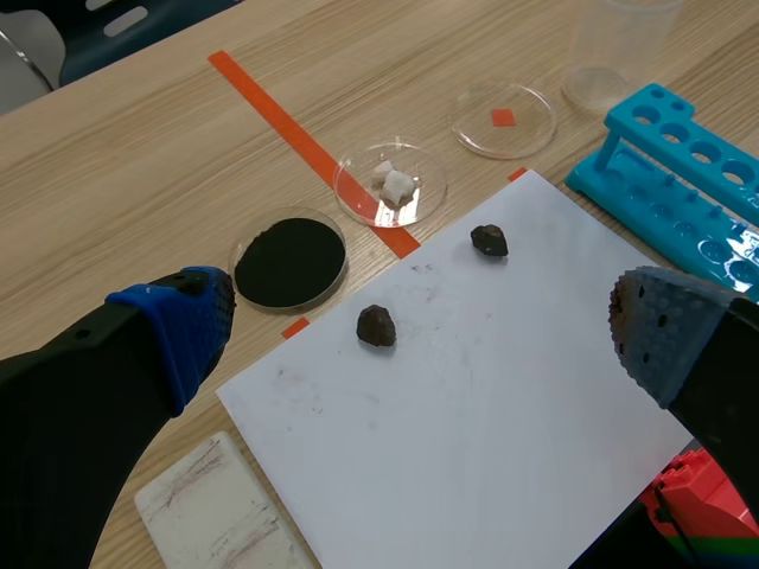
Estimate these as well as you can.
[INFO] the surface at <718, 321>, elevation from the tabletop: 22.0 centimetres.
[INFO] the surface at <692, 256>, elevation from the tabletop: 1.7 centimetres.
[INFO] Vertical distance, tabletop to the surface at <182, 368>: 20.6 centimetres.
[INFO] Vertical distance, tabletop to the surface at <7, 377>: 24.0 centimetres.
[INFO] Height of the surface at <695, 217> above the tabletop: 1.6 centimetres.
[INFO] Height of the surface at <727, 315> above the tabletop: 22.3 centimetres.
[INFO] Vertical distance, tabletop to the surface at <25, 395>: 23.7 centimetres.
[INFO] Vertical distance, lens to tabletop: 29.5 centimetres.
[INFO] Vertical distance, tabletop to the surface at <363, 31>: 0.0 centimetres.
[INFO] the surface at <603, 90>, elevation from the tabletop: 2.2 centimetres.
